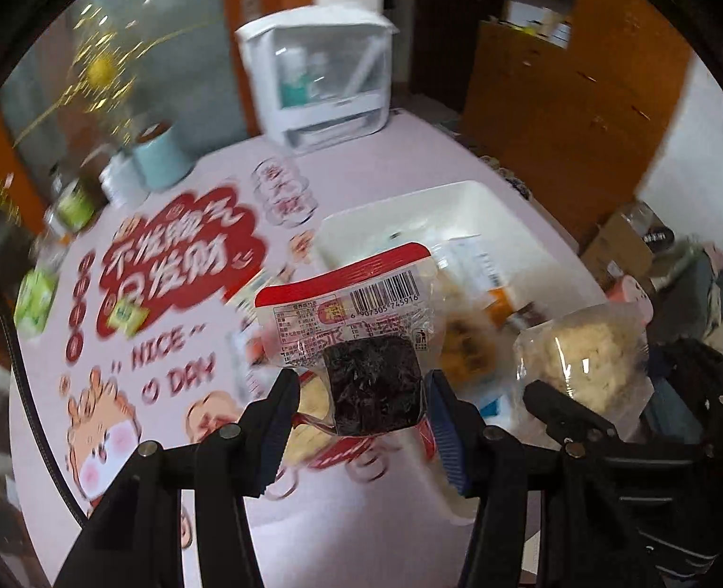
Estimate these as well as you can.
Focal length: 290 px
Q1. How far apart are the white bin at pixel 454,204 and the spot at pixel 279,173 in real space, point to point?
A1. About 0.328 meters

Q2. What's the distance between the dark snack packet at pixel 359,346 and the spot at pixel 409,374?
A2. About 0.024 meters

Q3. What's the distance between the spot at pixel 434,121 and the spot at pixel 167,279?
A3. About 2.583 meters

